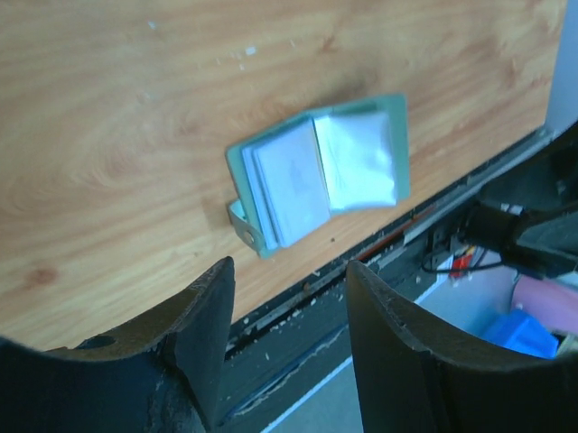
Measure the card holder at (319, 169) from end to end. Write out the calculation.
Physical size ≈ 15.8 cm
Opposite edges: (228, 207), (407, 135)
Size in pixels = √((407 - 228)² + (207 - 135)²) = 193 px
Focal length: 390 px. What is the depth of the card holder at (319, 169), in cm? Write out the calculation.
Depth = focal length × physical size / size in pixels = 390 × 15.8 / 193 = 31.9 cm
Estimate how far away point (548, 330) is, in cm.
81.8
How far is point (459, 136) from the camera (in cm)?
49.7
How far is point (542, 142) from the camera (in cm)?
69.8
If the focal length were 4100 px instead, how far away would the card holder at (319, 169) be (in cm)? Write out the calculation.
Depth = focal length × physical size / size in pixels = 4100 × 15.8 / 193 = 335.6 cm
